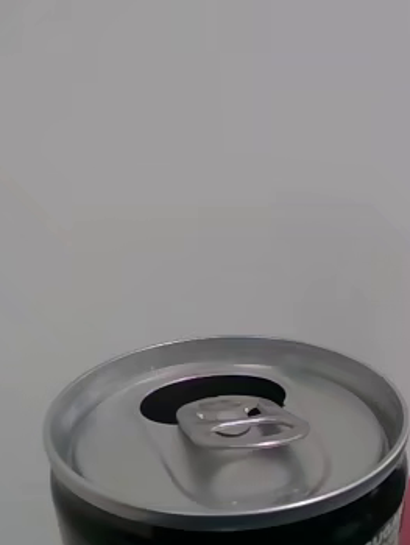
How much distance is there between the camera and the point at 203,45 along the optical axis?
14.12 inches

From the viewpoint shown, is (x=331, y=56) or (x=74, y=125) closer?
(x=74, y=125)

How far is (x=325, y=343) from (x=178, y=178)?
0.550 feet

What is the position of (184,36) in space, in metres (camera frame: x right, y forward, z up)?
(-0.010, 0.352, 0.126)

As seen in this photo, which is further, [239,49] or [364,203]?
[364,203]

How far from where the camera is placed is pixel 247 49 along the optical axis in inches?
14.72

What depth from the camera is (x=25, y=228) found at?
319 millimetres

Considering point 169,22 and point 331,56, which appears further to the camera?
point 331,56

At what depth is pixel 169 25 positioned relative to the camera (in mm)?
346

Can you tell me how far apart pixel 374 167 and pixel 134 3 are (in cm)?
20.2

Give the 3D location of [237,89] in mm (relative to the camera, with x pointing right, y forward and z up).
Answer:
(20, 375, 106)

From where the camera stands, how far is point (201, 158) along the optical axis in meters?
0.37

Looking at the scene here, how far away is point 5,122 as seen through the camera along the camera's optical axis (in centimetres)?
30.9

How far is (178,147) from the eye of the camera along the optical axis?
14.14 inches

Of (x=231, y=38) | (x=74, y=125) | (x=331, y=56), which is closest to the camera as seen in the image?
(x=74, y=125)

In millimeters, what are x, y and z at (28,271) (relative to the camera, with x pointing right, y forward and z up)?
(-90, 322, -1)

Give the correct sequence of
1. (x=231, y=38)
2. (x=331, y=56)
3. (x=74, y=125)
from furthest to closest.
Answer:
1. (x=331, y=56)
2. (x=231, y=38)
3. (x=74, y=125)

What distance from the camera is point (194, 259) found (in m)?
0.37

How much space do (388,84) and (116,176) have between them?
217 mm

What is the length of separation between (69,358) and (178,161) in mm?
127

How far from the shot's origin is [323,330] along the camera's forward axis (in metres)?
0.44

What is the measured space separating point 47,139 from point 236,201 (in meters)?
0.12

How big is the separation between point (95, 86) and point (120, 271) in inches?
3.78
